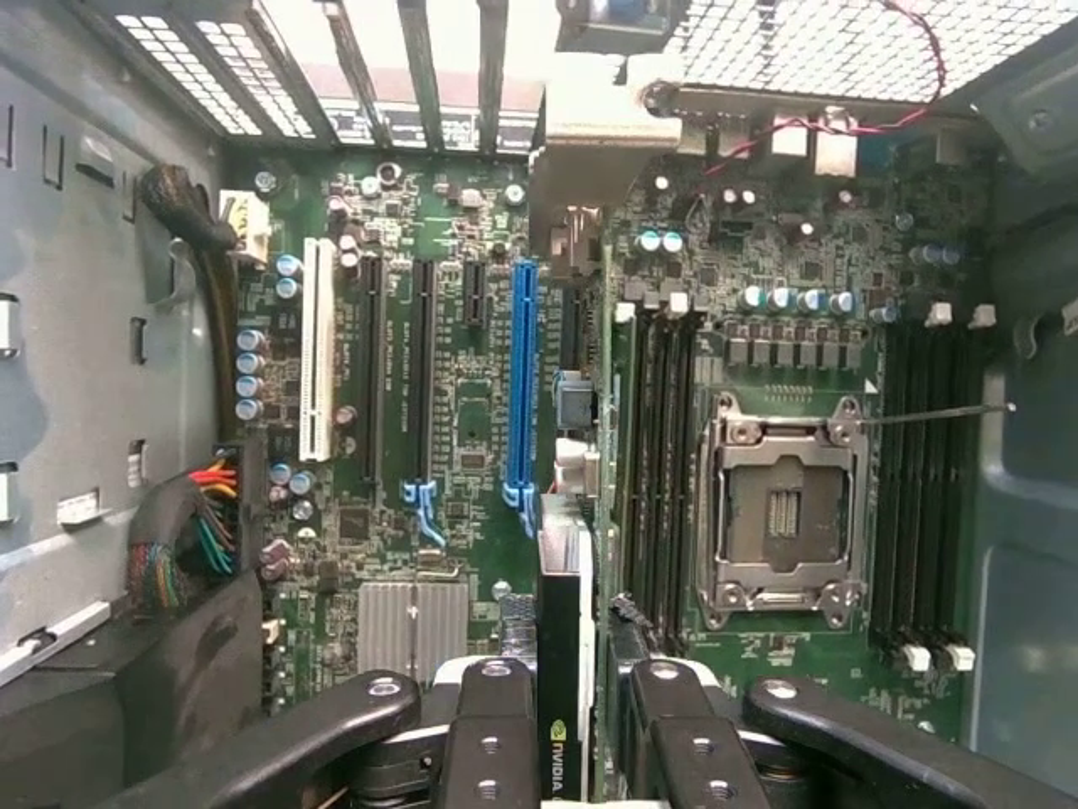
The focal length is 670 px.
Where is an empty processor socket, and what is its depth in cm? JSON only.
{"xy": [792, 506], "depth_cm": 28.8}
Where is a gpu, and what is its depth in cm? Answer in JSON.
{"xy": [558, 651], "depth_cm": 12.4}
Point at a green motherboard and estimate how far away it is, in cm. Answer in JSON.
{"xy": [455, 439], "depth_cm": 27.5}
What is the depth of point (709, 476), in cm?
27.3
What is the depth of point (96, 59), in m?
0.18
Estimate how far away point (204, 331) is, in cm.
25.4
